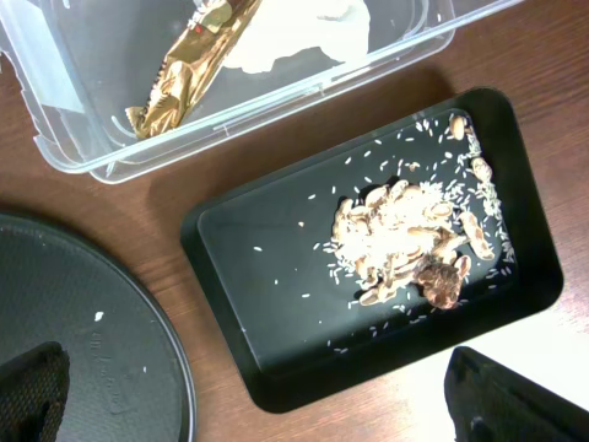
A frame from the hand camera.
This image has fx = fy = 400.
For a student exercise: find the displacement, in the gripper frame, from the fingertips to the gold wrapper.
left by 3.5 centimeters, up by 6.9 centimeters, forward by 23.3 centimeters
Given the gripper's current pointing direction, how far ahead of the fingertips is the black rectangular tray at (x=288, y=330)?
about 21.1 centimeters
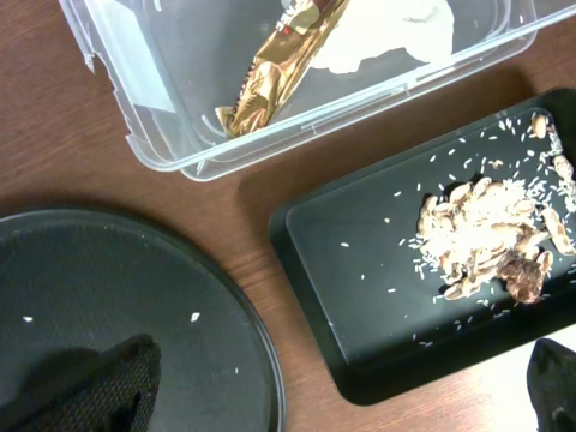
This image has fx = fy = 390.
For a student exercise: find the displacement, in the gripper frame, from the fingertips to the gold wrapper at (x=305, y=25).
left by 2.6 centimeters, up by 7.9 centimeters, forward by 22.7 centimeters
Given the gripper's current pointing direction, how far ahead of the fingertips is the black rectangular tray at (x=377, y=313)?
about 21.3 centimeters
